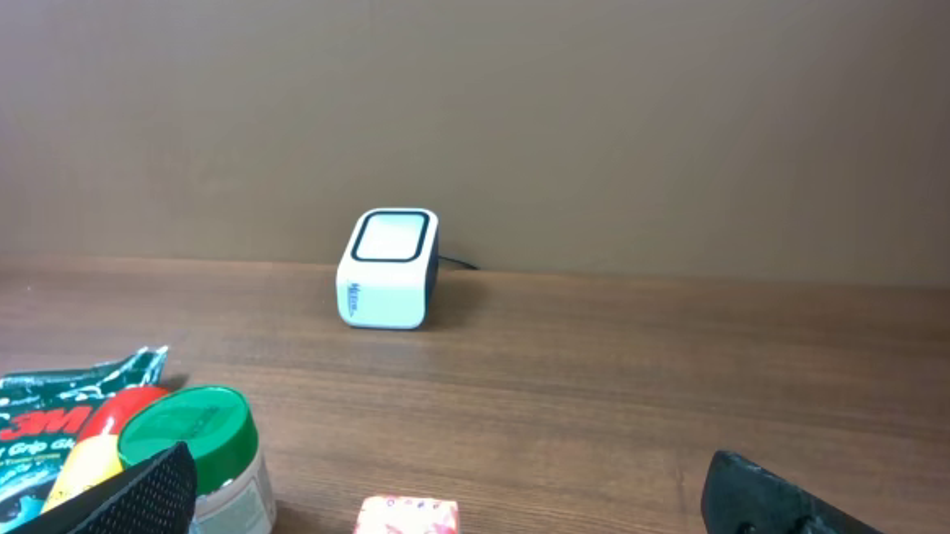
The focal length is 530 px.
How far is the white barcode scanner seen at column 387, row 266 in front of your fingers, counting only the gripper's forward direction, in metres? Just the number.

0.40

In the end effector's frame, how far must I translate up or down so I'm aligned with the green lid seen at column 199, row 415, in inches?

down 4

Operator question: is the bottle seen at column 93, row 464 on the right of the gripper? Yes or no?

no

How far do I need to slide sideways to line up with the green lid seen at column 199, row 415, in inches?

left 5

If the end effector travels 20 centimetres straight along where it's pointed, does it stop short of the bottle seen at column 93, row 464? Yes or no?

no

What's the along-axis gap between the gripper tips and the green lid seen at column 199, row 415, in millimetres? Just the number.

151

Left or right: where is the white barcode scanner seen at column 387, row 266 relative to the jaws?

left

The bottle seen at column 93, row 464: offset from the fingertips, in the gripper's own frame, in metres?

left 0.20; down 0.14; forward 0.15

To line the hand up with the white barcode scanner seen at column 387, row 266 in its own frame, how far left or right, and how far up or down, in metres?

left 0.06; down 0.13

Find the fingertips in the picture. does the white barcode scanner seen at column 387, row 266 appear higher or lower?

higher

